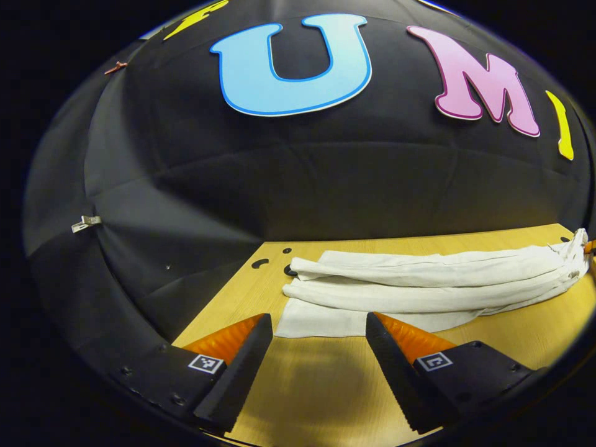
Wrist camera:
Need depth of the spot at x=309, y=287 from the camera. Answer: ~13.7 inches
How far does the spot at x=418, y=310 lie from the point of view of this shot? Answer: ~9.1 inches
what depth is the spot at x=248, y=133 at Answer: ~13.5 inches
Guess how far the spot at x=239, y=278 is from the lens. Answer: ~16.4 inches
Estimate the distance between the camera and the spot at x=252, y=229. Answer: ~20.6 inches
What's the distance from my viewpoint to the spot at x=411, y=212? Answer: ~15.3 inches
